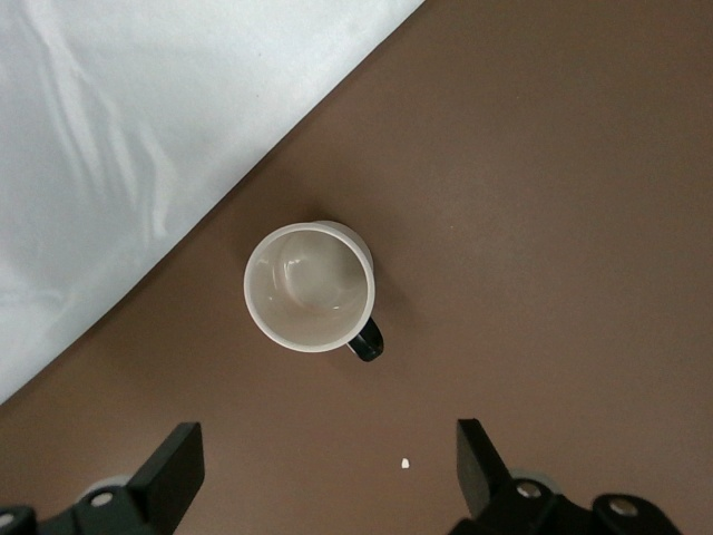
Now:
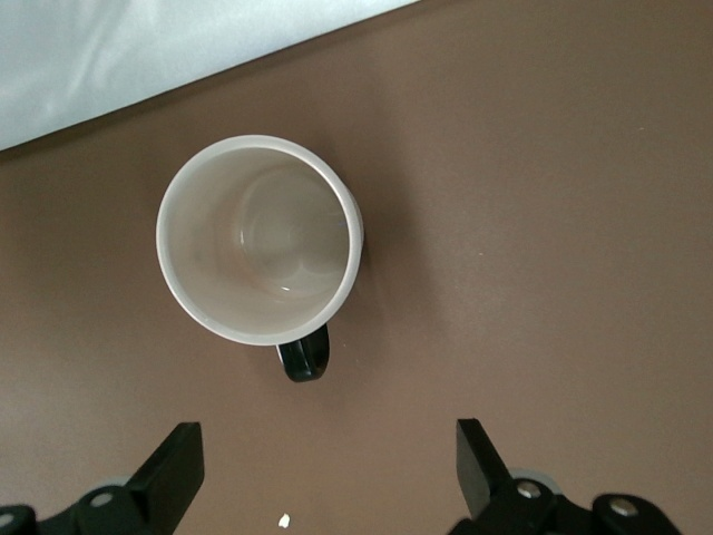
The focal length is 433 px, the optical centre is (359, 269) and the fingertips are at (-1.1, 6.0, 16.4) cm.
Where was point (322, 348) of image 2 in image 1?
[376, 333]
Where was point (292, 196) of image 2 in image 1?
[312, 248]
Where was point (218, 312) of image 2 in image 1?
[303, 339]
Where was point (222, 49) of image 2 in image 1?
[226, 176]
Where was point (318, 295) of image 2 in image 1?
[357, 302]
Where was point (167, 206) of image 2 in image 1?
[247, 291]
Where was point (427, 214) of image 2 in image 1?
[404, 217]
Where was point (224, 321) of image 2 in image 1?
[309, 343]
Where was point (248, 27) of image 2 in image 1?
[237, 155]
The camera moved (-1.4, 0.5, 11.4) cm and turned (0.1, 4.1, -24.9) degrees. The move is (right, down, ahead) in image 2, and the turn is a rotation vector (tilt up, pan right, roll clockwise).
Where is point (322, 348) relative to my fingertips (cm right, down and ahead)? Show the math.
In image 1: (376, 333)
Lens distortion: small
With the camera's turn undone = (376, 333) rotated by (-0.1, -4.1, 24.9) degrees = (317, 328)
Disparity in y = 328 - 348 = -20 px
Pixels from centre = 328 - 269 = 59 px
Depth = (focal length × move down - pixels from centre × move ahead) / disparity = (433 × 0.5 - 59 × 11.4) / (-20) = (216.5 - 672.6) / (-20) = -456.1 / (-20) = 22.8 cm
Right of the camera = (x - centre x) × depth / focal length = (322 - 359) × 22.8 / 433 = -1.9 cm
Down from the camera = (y - centre y) × depth / focal length = (348 - 269) × 22.8 / 433 = 4.2 cm
Offset = (right, down, depth) - fingertips = (-1.9, 4.2, 22.8) - (-1.1, 6.0, 16.4) = (-0.8, -1.8, 6.4) cm
Is that point where the fingertips would close? no
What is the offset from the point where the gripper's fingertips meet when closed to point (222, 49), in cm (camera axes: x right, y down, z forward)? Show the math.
In image 1: (226, 176)
Lens distortion: small
With the camera's turn undone = (226, 176) rotated by (-0.1, -4.1, 24.9) degrees = (245, 120)
Disparity in y = 120 - 49 = 71 px
Pixels from centre = 120 - 269 = -149 px
Depth = (focal length × move down - pixels from centre × move ahead) / disparity = (433 × 0.5 - (-149) × 11.4) / 71 = (216.5 - (-1698.6)) / 71 = 1915.1 / 71 = 27.0 cm
Right of the camera ≈ -8.6 cm
Down from the camera ≈ -13.9 cm
Offset = (right, down, depth) - fingertips = (-8.6, -13.9, 27.0) - (-1.1, 6.0, 16.4) = (-7.5, -19.9, 10.6) cm
Is that point where the fingertips would close? no
